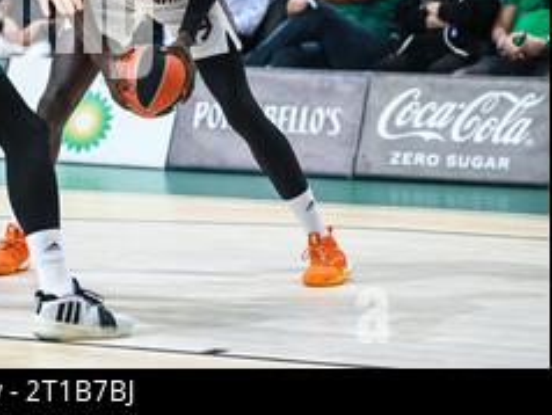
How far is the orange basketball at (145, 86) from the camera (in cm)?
869.5
